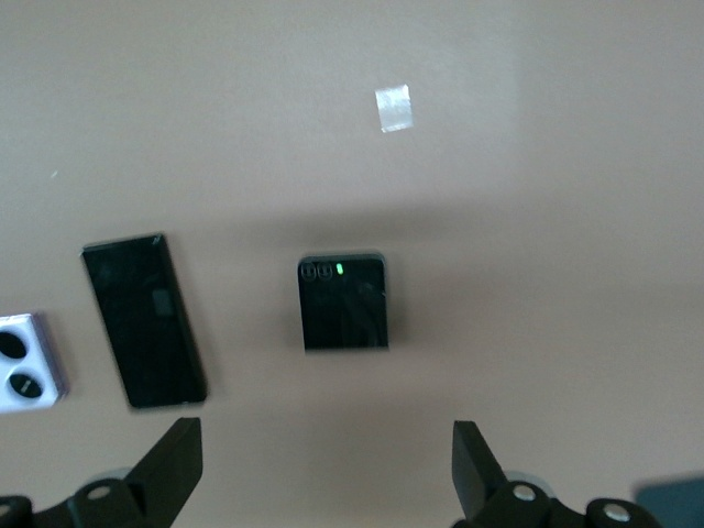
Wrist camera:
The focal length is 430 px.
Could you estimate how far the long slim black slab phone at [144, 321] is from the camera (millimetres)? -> It's 368mm away.
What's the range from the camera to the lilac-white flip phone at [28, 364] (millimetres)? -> 374mm.
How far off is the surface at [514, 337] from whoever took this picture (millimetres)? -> That's 366mm.
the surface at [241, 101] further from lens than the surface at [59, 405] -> No
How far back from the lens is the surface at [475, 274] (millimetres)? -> It's roughly 354mm from the lens.
